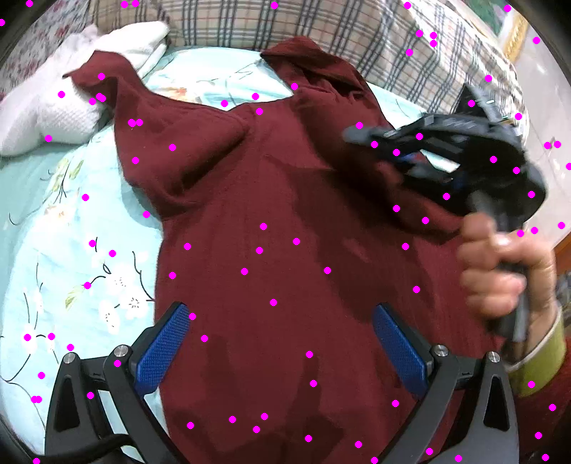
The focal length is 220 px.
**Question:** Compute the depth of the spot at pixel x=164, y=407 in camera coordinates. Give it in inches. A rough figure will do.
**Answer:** Approximately 4 inches.

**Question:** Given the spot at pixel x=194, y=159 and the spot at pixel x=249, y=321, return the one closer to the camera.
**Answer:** The spot at pixel x=249, y=321.

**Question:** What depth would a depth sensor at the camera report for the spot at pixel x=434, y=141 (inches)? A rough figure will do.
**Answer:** Approximately 5 inches.

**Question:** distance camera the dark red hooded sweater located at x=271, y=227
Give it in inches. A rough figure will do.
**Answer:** Approximately 7 inches.

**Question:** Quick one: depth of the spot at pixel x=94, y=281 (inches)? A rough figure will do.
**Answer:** Approximately 5 inches.

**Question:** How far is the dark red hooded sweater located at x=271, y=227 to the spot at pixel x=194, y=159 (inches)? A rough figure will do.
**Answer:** Approximately 4 inches.

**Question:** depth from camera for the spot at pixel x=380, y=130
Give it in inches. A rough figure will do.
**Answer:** Approximately 6 inches.

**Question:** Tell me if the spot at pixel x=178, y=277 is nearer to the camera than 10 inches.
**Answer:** Yes.

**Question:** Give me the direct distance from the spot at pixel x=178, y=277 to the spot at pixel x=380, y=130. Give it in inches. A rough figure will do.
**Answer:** Approximately 8 inches.

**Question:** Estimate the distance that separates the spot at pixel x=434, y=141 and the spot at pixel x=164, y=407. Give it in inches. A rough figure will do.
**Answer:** Approximately 11 inches.

